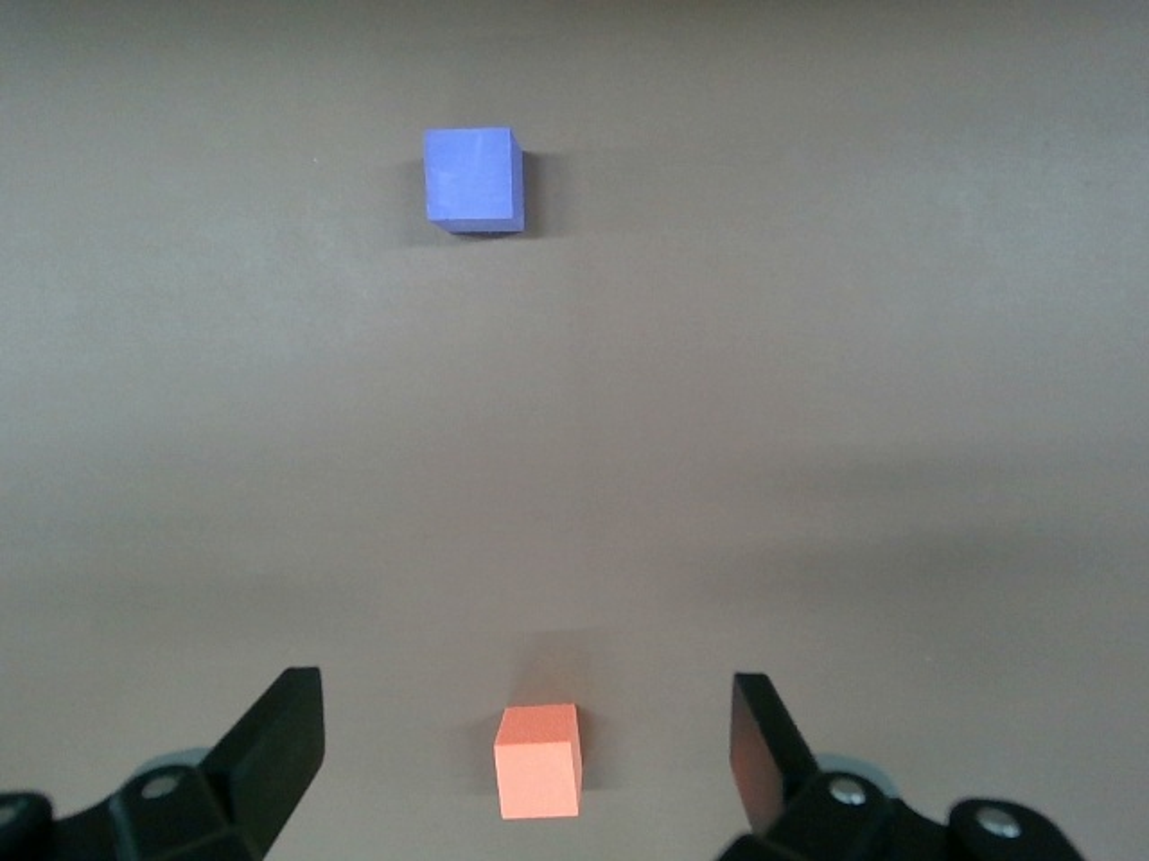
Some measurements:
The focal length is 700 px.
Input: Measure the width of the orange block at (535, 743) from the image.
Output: 6.5 cm
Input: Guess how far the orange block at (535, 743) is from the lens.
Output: 52.9 cm
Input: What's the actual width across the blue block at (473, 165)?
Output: 6.5 cm
